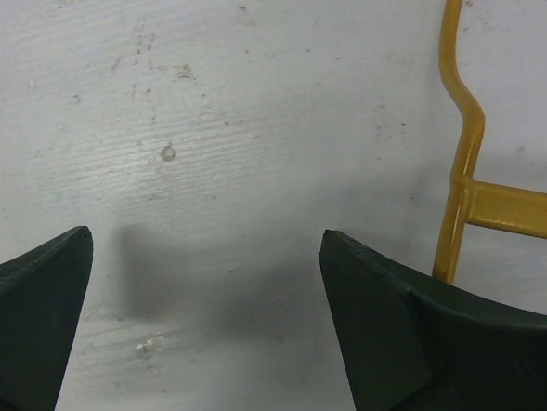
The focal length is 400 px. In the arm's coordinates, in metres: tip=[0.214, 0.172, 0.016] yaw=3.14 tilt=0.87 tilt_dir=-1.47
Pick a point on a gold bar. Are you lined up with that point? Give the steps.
Gold bar: at (464, 151)
Where the gripper would land if it went straight down: (211, 231)
Error right in the picture ≈ 0.097 m
Error up in the picture ≈ 0.032 m
Picture right, in the arm's axes = (cos(yaw), sin(yaw)) = (cos(3.14), sin(3.14)) = (-1.000, 0.002)
Picture up, in the arm's axes = (-sin(yaw), cos(yaw)) = (-0.002, -1.000)
Move = error right × picture right + error up × picture up = 0.097 × (-1.000, 0.002) + 0.032 × (-0.002, -1.000) = (-0.097, -0.032) m
New position = tip + move = (0.214, 0.172) + (-0.097, -0.032) = (0.117, 0.140) m
Length of the move = √((-0.097)² + (-0.032)²) = 0.102 m
Lined up (within 0.02 m)? 0.102 ≥ 0.02, so no
